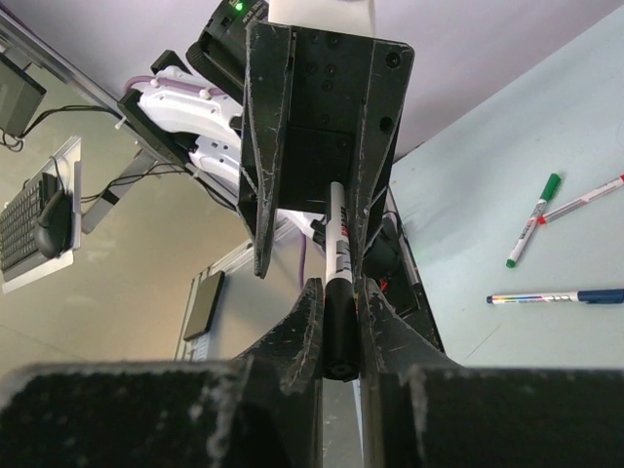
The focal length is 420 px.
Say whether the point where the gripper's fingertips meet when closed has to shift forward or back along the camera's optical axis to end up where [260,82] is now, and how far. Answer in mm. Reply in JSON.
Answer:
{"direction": "forward", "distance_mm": 56}

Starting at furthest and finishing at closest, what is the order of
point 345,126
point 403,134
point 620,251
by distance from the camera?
point 403,134 > point 620,251 > point 345,126

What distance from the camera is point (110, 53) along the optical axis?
2.404ft

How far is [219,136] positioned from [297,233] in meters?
0.461

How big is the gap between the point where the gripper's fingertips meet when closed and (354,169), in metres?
0.074

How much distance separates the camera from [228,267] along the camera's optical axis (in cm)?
102.7

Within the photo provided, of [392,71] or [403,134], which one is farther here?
[403,134]

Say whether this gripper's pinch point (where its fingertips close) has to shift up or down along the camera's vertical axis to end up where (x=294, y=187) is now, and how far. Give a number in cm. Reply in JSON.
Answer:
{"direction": "up", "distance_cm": 4.5}

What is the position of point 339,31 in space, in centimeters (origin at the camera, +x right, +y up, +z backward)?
(1.5, 10.5, -21.7)

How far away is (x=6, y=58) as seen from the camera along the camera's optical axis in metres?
0.674

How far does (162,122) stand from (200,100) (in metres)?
0.091

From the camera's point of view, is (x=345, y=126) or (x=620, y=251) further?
(x=620, y=251)

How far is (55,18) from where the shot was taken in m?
0.702

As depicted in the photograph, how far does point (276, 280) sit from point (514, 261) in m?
0.479

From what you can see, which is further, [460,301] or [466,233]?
[466,233]

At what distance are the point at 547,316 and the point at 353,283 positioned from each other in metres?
0.389

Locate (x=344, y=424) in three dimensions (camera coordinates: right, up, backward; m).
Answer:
(0.008, -0.045, -0.098)

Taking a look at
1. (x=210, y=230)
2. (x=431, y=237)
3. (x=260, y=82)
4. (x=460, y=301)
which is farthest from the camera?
(x=210, y=230)

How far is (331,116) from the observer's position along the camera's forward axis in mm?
228

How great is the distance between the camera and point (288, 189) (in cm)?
24.8

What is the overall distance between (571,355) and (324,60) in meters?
0.369

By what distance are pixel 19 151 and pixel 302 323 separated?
3.363 feet

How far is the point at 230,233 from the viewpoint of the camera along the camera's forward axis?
1.097 m

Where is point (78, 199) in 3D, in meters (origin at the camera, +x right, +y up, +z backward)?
(-0.351, 0.052, -0.661)

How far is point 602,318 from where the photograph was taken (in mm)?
390

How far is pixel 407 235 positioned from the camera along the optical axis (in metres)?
0.657

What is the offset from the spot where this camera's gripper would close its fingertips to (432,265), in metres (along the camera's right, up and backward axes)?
(0.159, -0.027, -0.434)
